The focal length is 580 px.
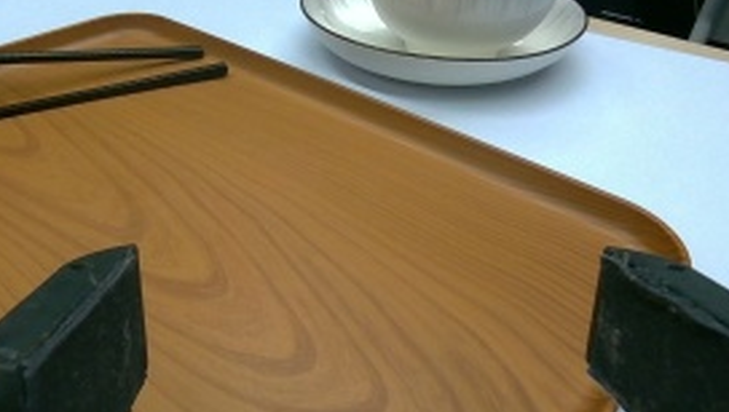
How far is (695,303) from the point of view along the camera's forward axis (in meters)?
0.081

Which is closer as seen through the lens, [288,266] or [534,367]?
[534,367]

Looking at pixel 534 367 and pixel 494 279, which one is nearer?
pixel 534 367

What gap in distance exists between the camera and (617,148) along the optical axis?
0.309 metres

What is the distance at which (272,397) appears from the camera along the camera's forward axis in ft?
0.563

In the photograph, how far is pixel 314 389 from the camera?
17.5 centimetres

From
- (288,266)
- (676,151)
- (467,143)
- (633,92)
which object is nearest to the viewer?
(288,266)

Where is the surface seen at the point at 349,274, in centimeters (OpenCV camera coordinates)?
(-0.6, 2.6, 21.7)

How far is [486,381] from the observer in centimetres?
18.2

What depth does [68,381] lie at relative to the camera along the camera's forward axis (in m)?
0.068

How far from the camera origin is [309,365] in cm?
18.2

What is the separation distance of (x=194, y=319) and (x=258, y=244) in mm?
44

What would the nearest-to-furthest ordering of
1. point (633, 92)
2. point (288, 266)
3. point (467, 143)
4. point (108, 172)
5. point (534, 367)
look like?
point (534, 367) → point (288, 266) → point (108, 172) → point (467, 143) → point (633, 92)

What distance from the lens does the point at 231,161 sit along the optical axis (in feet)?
0.897

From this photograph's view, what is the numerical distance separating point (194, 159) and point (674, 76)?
299 mm

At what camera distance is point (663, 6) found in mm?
1520

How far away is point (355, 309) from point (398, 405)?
0.134 ft

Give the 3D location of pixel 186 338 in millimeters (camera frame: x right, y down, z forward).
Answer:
(-59, 44, 187)

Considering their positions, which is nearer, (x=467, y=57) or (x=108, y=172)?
(x=108, y=172)

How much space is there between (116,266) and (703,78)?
15.45 inches

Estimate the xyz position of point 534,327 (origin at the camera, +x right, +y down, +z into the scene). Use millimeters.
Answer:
(58, 42, 203)

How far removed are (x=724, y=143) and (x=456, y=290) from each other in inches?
7.73

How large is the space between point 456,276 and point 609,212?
0.077 meters
